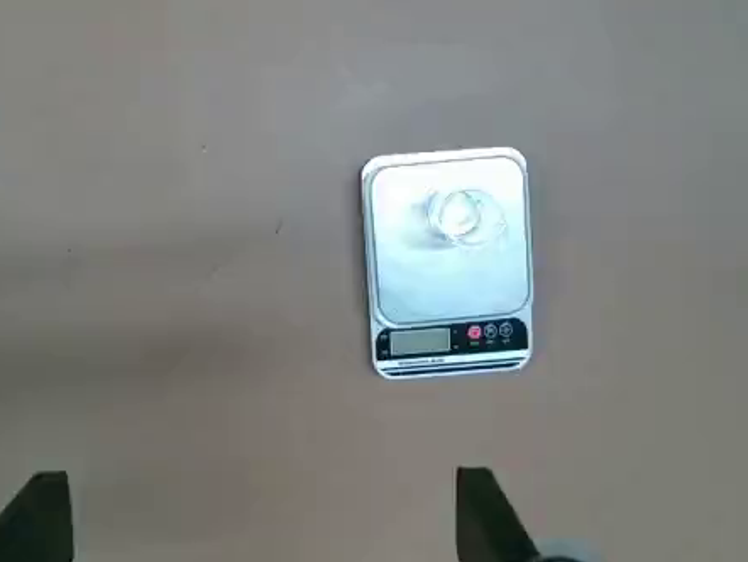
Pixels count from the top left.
How far does the white electronic scale extend at its longest?
(1) 6.1 cm
(2) 20.6 cm
(3) 3.3 cm
(4) 11.2 cm
Answer: 2
Let me check the distance from the white electronic scale at (445, 263) to the measuring cup at (456, 214).
(1) 8.8 cm
(2) 4.4 cm
Answer: 2
What does the white electronic scale measure across?
(1) 26.2 cm
(2) 8.2 cm
(3) 14.7 cm
Answer: 3
Tell me the distance from the viewpoint to the white electronic scale.
(1) 57.7 cm
(2) 29.2 cm
Answer: 1
